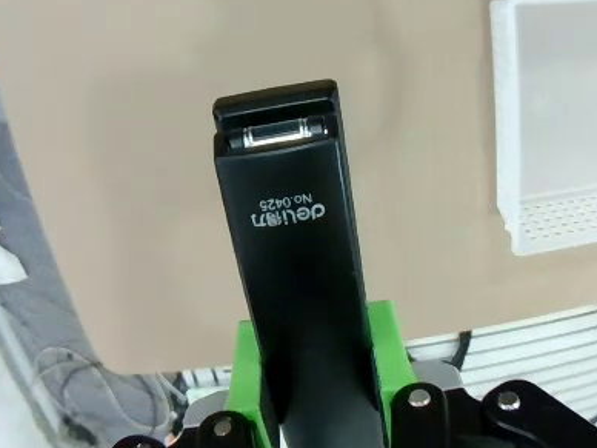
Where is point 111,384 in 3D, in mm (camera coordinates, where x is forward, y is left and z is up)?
(1773, 630, -547)

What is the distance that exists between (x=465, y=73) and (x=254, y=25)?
18.1cm

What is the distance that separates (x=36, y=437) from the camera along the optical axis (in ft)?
5.706

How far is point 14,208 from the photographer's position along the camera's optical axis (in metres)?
1.482

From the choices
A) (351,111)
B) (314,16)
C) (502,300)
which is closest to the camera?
(314,16)

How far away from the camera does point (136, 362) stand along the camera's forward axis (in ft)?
1.941

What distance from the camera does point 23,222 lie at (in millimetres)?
1501

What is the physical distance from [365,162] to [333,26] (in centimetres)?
12.2

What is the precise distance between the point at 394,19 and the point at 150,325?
0.385 m

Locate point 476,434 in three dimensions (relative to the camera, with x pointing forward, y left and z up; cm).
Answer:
(10.1, -3.5, -4.2)

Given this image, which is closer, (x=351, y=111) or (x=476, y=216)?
(x=351, y=111)

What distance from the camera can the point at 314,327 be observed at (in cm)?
12.9

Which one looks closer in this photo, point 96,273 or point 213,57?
point 213,57

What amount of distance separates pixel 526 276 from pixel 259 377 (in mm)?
482

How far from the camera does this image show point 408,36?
43.4 centimetres

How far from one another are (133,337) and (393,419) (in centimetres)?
51.8

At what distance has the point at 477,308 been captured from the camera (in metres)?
0.557

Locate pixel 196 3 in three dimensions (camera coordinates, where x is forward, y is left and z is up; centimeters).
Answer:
(42.2, 8.3, 17.6)

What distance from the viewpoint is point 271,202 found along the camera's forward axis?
11.8 cm

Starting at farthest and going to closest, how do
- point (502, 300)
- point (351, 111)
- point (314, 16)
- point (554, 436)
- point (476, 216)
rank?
point (502, 300)
point (476, 216)
point (351, 111)
point (314, 16)
point (554, 436)

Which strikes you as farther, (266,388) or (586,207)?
(586,207)

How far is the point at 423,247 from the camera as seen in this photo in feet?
1.719

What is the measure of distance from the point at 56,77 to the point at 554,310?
21.67 inches
